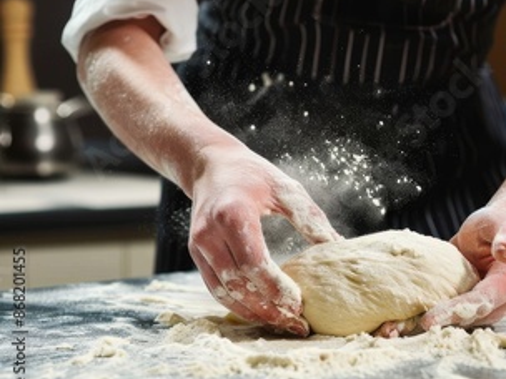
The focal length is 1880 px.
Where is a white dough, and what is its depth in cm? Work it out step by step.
Pixel: (377, 280)
Edges: (302, 291), (471, 266)
Size in pixels = sqrt((471 - 302)^2 + (291 - 266)^2) = 171 px
True size: about 15.7 cm
Distance from the camera = focal length * true size / size in pixels = 1880 * 15.7 / 171 = 172.6 cm
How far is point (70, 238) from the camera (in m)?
2.58
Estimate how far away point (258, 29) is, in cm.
206.5
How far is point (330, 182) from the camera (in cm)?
194.3
